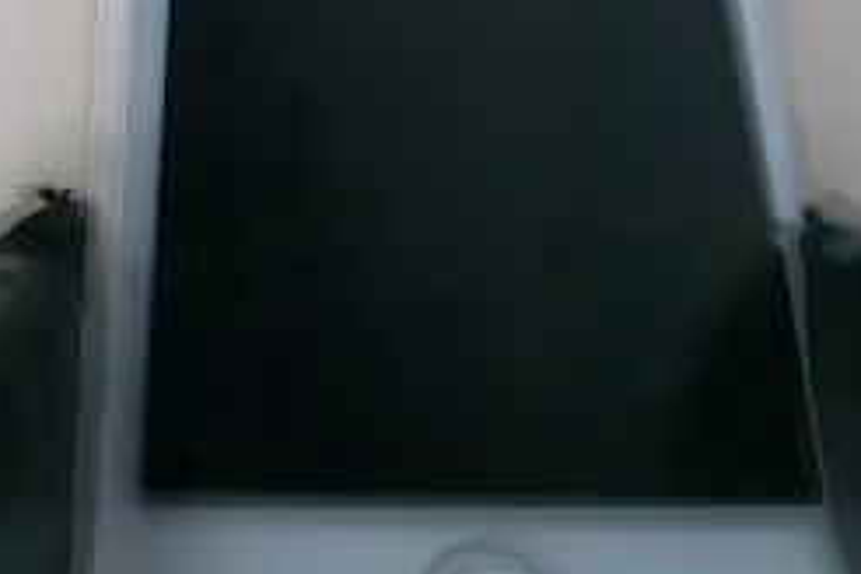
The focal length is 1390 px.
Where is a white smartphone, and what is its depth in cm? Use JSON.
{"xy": [453, 477], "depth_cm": 9.3}
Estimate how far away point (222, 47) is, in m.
0.111
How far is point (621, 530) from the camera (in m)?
0.092
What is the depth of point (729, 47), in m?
0.113
